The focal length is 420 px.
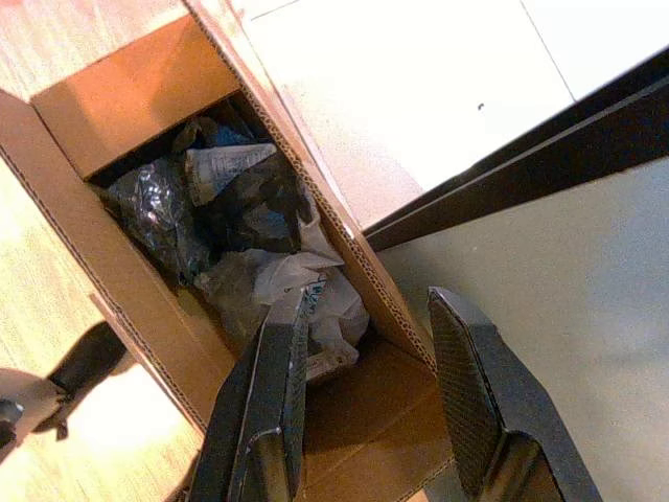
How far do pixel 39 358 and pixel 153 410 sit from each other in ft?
0.62

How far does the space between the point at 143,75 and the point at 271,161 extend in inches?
5.23

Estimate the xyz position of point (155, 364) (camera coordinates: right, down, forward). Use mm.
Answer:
(-113, 73, 272)

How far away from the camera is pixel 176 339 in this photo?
341 mm

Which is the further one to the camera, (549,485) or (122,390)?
(122,390)

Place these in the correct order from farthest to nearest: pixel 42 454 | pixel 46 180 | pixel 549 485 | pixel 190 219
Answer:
pixel 42 454 → pixel 190 219 → pixel 46 180 → pixel 549 485

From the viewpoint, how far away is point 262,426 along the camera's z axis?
0.07 m

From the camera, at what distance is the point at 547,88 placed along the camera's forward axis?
30.10 inches

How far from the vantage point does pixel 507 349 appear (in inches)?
3.25

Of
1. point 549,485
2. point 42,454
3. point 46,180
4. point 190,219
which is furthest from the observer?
point 42,454

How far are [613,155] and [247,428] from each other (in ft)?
0.50

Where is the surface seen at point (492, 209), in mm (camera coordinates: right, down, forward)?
(90, -22, 242)

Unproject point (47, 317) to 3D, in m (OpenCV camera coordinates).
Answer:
(-0.440, 0.105, 0.660)

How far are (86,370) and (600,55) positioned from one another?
3.267 feet

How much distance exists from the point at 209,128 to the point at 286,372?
42.4 cm

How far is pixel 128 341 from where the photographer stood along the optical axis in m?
0.27

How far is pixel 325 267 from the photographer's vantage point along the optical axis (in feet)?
1.65

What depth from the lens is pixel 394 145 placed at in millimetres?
737

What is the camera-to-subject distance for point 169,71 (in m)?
0.38

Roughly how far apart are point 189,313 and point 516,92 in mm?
671

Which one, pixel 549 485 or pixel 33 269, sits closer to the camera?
pixel 549 485

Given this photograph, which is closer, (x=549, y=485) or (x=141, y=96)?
(x=549, y=485)

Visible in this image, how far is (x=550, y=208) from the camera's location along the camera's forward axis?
0.20 m
